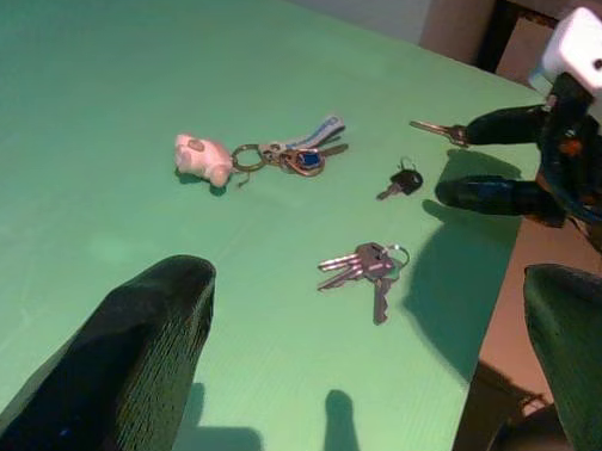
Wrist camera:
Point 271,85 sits 43.1 cm from the camera.
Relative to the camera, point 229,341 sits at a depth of 27.4 cm.
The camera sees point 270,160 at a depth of 36.8 cm.
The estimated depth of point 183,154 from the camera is 33.2 cm.
